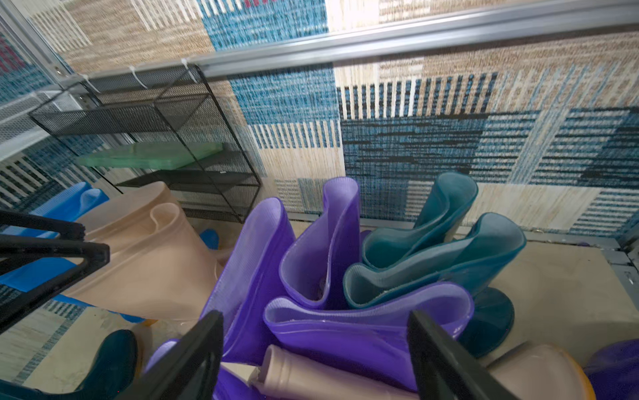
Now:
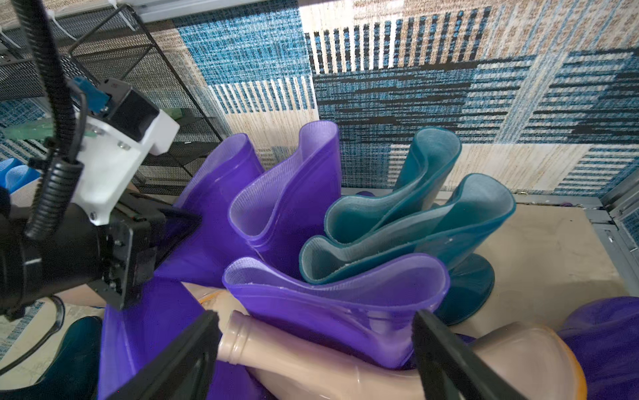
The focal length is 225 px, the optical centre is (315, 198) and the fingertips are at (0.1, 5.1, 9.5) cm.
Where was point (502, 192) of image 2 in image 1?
[514, 229]
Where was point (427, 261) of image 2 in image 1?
[453, 288]
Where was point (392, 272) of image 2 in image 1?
[422, 298]
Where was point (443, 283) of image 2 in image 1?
[468, 308]
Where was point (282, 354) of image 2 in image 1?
[322, 385]
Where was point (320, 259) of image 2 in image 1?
[359, 282]
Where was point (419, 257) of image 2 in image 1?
[446, 285]
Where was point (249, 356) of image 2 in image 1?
[293, 389]
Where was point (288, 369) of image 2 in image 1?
[328, 397]
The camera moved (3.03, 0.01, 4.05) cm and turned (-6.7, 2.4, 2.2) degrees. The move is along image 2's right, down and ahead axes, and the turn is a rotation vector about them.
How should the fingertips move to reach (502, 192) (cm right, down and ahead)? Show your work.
In image 1: (514, 229)
Lens distortion: small
With the camera's turn undone = (514, 229) rotated by (6.7, -2.4, -2.2) degrees = (497, 195)
Shift in x = 497 - 502 = -5 px, too small to triangulate
Depth ≈ 16.6 cm
Right of the camera = (x - centre x) · depth / focal length = (502 - 315) · 16.6 / 225 = 13.8 cm
Down from the camera = (y - centre y) · depth / focal length = (192 - 198) · 16.6 / 225 = -0.4 cm
Offset = (right, down, depth) - fingertips = (13.8, -0.4, 16.6) - (0.1, 5.1, 9.5) = (13.7, -5.5, 7.1) cm
If I closed now, would that point be between the fingertips? no
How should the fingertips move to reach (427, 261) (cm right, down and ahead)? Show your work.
In image 1: (453, 288)
Lens distortion: small, but non-square pixels can throw off triangulation
Depth ≈ 14.7 cm
Right of the camera ≈ 7.3 cm
Down from the camera ≈ 3.9 cm
Offset = (right, down, depth) - fingertips = (7.3, 3.9, 14.7) - (0.1, 5.1, 9.5) = (7.2, -1.2, 5.2) cm
If I closed now, would that point be between the fingertips? no
